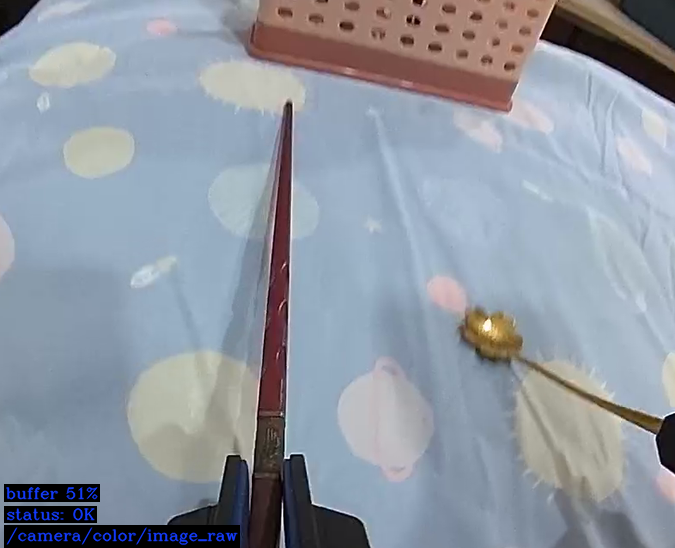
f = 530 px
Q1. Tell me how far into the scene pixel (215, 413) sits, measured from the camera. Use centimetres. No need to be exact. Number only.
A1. 16

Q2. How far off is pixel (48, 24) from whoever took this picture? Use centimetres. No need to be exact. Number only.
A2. 29

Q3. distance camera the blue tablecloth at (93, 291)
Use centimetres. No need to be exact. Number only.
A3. 17

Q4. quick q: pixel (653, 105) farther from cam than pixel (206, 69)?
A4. yes

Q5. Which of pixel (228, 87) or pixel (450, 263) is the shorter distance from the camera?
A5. pixel (450, 263)

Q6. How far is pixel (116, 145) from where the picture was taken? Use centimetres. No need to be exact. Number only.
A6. 23

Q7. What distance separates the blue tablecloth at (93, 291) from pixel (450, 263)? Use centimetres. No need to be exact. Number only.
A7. 15

